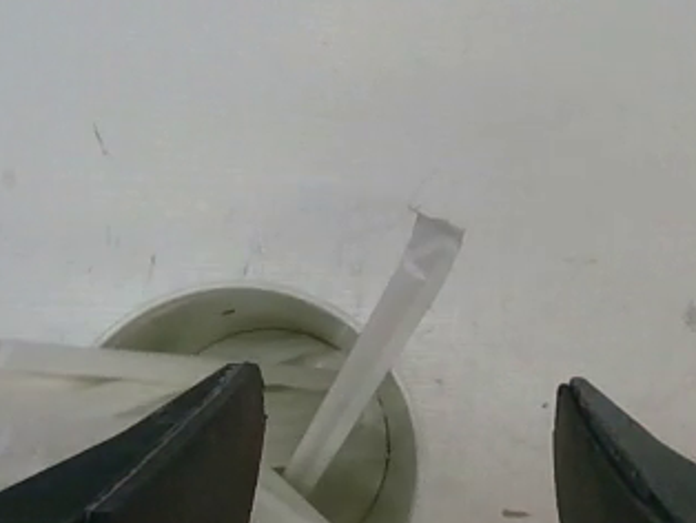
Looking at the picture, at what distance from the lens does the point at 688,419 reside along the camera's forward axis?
0.399 m

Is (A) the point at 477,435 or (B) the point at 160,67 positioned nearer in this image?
(A) the point at 477,435

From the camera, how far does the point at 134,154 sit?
16.44 inches

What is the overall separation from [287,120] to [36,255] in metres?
0.129

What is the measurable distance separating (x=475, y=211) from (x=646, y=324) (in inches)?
3.89

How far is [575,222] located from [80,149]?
0.235 metres

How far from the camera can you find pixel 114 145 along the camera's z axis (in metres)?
0.418

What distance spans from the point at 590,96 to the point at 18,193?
0.904ft

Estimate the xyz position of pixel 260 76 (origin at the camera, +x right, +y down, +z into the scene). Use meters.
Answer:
(-0.041, -0.088, 0.426)

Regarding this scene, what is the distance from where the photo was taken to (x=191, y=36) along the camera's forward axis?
1.409 feet

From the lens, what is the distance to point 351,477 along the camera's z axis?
38.9 centimetres

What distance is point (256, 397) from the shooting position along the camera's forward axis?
14.9 centimetres

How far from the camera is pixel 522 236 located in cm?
41.4

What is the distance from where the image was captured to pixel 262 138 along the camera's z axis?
420 mm

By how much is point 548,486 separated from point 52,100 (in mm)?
292

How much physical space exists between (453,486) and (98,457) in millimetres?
308

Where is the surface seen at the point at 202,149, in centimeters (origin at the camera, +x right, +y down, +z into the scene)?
(-6.7, -5.2, 41.9)

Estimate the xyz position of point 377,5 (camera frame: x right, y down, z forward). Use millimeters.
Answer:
(16, -126, 435)

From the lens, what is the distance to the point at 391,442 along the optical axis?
394mm
